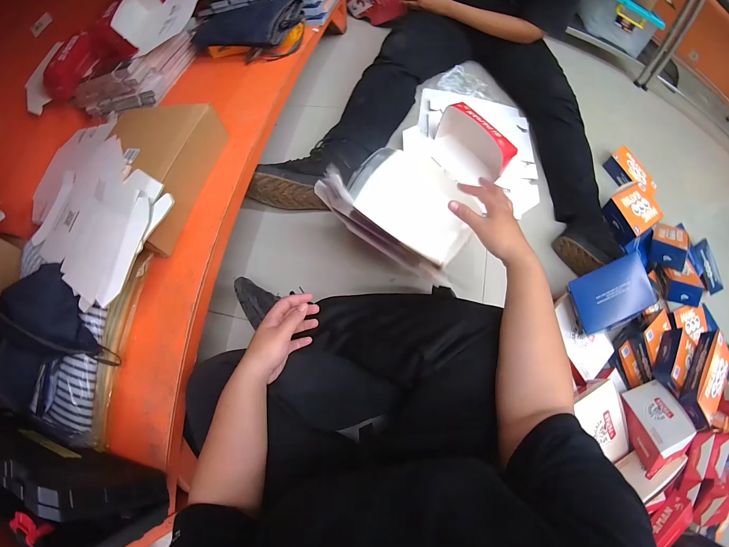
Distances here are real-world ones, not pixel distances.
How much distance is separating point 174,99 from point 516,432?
0.928 metres

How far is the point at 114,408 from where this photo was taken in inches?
15.54

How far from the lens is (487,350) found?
401mm

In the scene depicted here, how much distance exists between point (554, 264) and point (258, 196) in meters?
0.679

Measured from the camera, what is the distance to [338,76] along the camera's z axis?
0.846 meters

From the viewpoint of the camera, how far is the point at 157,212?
38.4 cm

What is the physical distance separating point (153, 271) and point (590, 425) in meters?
0.812

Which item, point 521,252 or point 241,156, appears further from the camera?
point 241,156

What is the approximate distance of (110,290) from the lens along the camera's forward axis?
34.9 centimetres

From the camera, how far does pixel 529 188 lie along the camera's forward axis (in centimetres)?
71.7

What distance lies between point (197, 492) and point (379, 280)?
506mm

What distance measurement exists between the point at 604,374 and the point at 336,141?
0.772m

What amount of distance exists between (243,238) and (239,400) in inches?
17.11

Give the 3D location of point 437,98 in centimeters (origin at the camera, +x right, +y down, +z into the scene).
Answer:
(20.7, -49.6, 81.2)

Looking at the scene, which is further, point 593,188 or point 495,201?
point 593,188

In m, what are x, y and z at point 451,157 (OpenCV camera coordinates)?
(0.210, -0.281, 0.736)

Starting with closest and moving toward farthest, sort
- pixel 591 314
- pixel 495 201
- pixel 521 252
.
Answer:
pixel 521 252 < pixel 495 201 < pixel 591 314

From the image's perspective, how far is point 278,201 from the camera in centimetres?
65.6

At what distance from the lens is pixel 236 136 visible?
0.555 meters

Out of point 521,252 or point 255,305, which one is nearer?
point 521,252

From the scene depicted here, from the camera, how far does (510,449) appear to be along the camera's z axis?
0.284 metres

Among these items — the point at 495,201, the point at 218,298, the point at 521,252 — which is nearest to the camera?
the point at 521,252

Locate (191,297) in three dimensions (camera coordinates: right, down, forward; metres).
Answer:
(-0.267, 0.033, 0.453)
